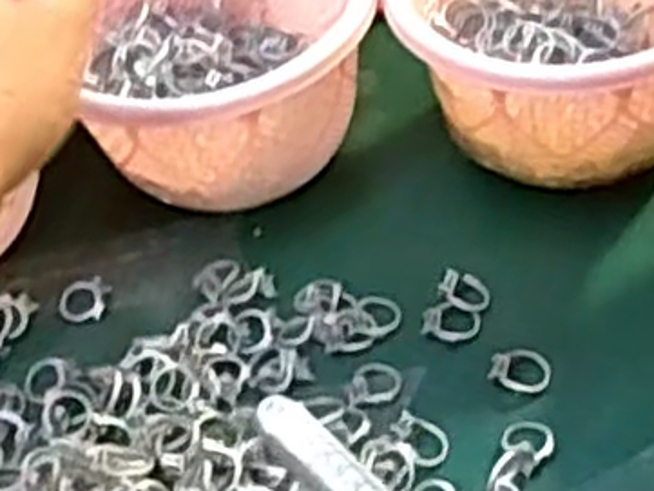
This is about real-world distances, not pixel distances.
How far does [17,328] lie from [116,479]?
10.7 cm

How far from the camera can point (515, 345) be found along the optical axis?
465 mm

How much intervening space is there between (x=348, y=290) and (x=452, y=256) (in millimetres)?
48

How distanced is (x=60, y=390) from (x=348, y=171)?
0.161m

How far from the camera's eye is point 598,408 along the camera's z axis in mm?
439

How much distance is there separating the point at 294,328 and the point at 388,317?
0.038 m

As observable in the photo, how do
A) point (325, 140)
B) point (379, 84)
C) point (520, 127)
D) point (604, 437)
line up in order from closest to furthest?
point (604, 437)
point (520, 127)
point (325, 140)
point (379, 84)

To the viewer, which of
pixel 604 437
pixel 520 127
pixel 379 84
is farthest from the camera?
pixel 379 84

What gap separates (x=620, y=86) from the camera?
0.457 meters

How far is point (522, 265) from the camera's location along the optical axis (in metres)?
0.495

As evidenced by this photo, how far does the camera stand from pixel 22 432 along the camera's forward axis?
18.43 inches

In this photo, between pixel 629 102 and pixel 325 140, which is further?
pixel 325 140

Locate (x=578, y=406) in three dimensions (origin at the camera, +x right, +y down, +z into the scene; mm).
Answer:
(95, 61, 441)

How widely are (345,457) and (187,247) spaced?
0.873 feet

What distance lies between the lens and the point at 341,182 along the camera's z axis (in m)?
0.544

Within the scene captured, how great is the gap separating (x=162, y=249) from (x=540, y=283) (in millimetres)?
168

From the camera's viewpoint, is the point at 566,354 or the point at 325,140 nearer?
the point at 566,354

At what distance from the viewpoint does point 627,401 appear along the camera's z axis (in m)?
0.439

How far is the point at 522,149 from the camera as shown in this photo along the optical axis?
48.9 cm

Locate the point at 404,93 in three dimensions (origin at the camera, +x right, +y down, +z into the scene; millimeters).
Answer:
(38, -74, 579)

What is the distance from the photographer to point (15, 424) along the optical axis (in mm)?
472

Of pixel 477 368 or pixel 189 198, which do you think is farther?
pixel 189 198

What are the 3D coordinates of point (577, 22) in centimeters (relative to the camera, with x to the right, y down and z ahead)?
(11.5, -10.3, 54.3)
